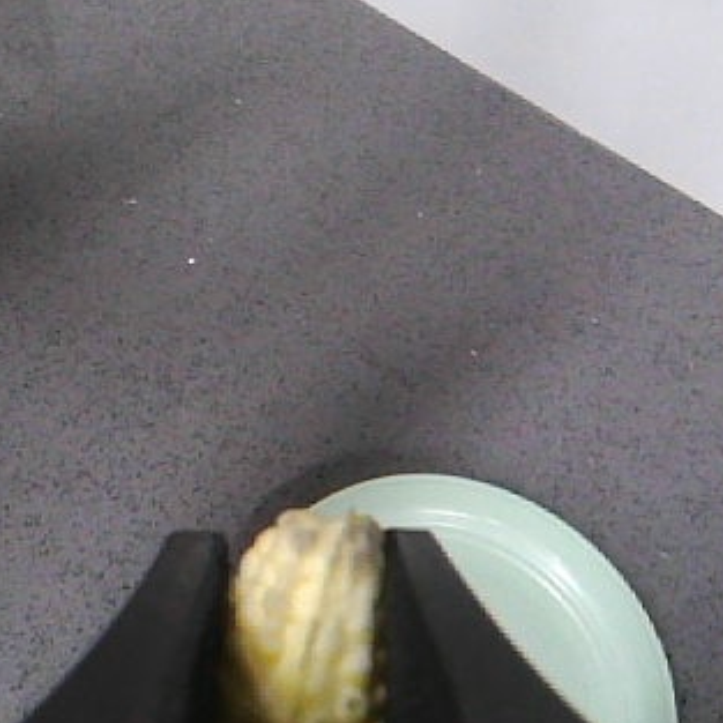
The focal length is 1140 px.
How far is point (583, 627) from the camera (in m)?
0.536
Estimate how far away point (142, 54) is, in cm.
76.4
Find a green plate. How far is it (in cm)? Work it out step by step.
Location: (548, 587)
Edges: (389, 476), (674, 701)
Apparent size = √((674 - 389)² + (701 - 476)²) = 363 px
Actual size ≈ 15.9 cm
Distance from the camera = focal length · actual size / apparent size = 1140 · 15.9 / 363 = 49.9 cm
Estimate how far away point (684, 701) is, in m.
0.534
